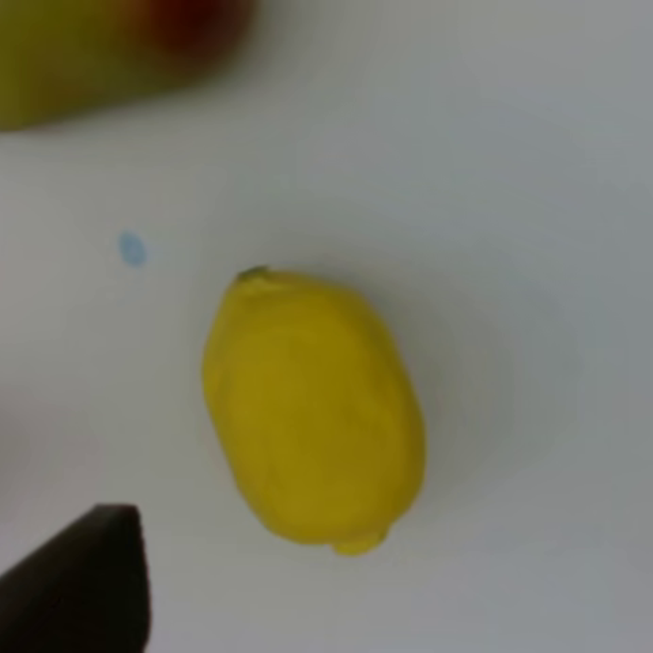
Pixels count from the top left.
**Question:** How close are the fingertips to the yellow lemon, distance-wise? [centimeters]
**Answer:** 11.1

